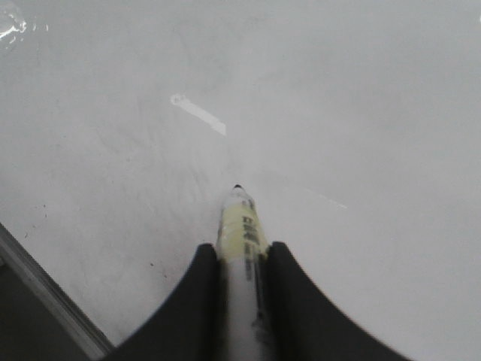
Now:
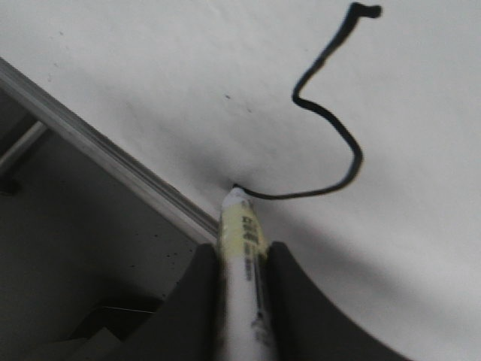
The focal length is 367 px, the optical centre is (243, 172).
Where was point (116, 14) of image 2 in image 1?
[84, 199]
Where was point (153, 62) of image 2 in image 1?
[104, 233]
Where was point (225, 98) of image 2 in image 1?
[148, 265]
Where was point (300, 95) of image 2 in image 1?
hidden
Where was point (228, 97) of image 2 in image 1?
[150, 264]
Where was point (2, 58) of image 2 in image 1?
out of view
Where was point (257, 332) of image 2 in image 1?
moved
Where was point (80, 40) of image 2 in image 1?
[55, 212]
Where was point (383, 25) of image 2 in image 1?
hidden
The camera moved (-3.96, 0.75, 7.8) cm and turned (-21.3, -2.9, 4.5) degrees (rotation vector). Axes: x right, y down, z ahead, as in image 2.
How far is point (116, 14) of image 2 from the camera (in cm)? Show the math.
Same point in image 1: (84, 199)
Lens distortion: small
With the camera's turn undone = (84, 199) rotated by (21.3, 2.9, -4.5) degrees = (98, 72)
Shift in y = 72 - 14 = 58 px
Pixels from centre = 72 - 172 = -100 px
Depth = (focal length · move down - pixels from centre · move ahead) / shift = (367 · 0.75 - (-100) · 7.8) / 58 = (275.25 - (-780)) / 58 = 1055.25 / 58 = 18.2 cm
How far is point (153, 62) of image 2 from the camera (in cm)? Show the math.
Same point in image 1: (104, 233)
Lens distortion: small
With the camera's turn undone = (104, 233) rotated by (21.3, 2.9, -4.5) degrees = (124, 105)
Shift in y = 105 - 62 = 43 px
Pixels from centre = 105 - 172 = -67 px
Depth = (focal length · move down - pixels from centre · move ahead) / shift = (367 · 0.75 - (-67) · 7.8) / 43 = (275.25 - (-522.6)) / 43 = 797.85 / 43 = 18.6 cm
